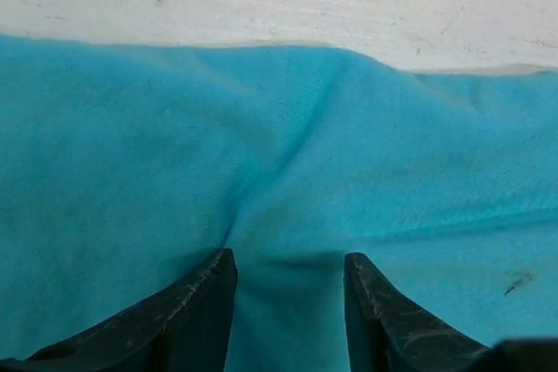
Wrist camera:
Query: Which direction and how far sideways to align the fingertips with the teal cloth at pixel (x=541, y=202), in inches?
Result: right by 3.5 in
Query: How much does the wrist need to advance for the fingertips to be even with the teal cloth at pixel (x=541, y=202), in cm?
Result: about 3.4 cm
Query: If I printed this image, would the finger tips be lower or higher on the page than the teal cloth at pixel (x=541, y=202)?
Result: lower
